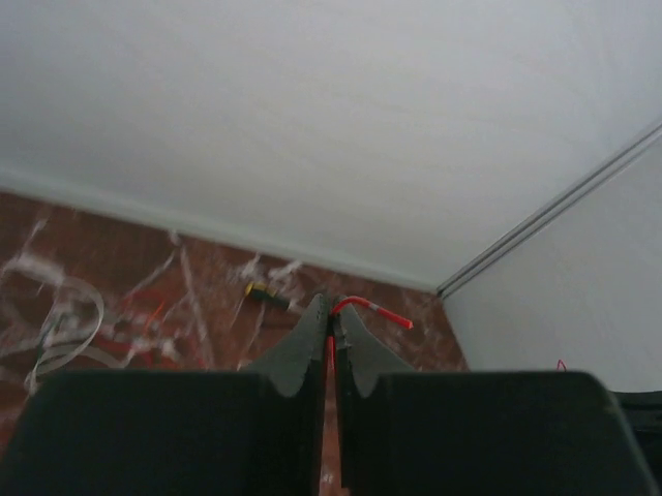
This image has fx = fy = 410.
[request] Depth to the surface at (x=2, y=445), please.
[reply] Close to 0.396 m.
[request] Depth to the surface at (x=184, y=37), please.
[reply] Close to 0.478 m.
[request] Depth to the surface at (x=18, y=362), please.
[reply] Close to 0.443 m.
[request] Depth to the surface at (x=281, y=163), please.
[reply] Close to 0.655 m.
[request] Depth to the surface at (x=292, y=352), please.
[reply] Close to 0.089 m.
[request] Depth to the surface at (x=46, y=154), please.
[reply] Close to 0.559 m.
